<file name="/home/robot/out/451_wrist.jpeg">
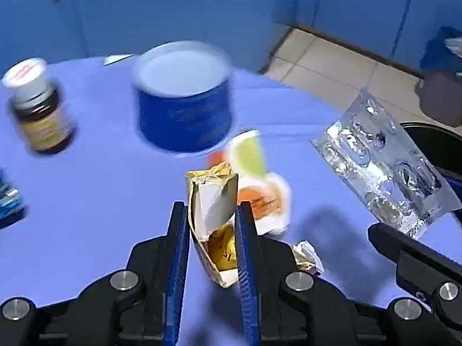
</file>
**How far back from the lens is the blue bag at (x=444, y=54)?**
0.990 m

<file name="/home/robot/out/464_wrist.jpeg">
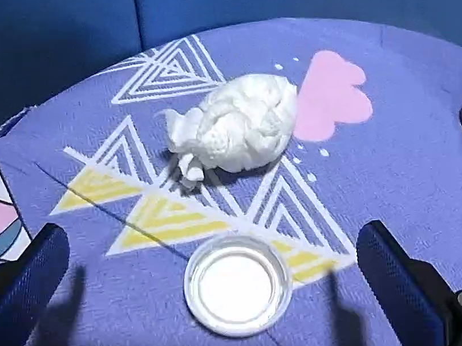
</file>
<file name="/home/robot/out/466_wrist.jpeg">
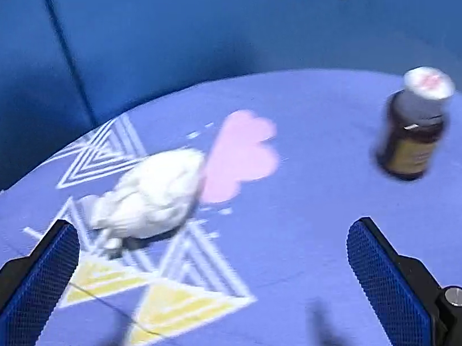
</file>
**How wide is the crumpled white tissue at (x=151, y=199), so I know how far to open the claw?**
0.045 m

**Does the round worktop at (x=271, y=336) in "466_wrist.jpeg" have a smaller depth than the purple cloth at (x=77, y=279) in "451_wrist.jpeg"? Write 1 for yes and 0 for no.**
1

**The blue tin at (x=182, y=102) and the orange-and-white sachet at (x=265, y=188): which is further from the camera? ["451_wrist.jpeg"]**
The blue tin

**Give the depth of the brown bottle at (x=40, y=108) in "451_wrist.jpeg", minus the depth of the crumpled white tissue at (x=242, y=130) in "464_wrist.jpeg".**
0.082 m

